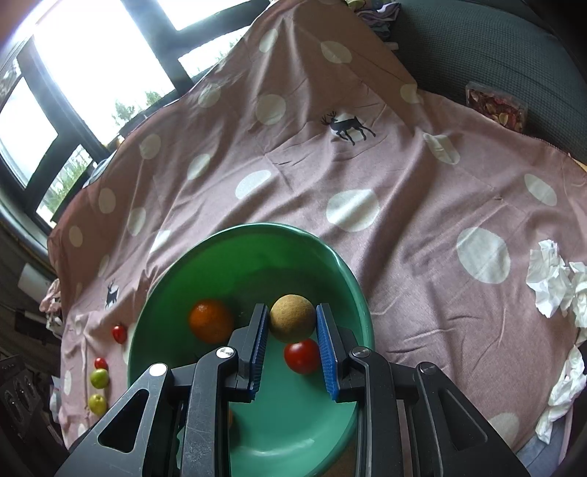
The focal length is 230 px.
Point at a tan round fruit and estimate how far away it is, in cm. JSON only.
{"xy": [292, 323], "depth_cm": 10.7}
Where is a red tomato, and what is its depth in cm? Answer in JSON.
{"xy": [302, 356], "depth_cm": 15.3}
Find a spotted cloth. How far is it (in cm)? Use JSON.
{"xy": [439, 202], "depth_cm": 21.7}
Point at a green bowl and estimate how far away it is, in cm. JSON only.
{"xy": [292, 431], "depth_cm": 13.8}
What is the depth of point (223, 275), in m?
0.21
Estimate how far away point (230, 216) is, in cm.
30.1
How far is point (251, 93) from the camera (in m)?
0.40
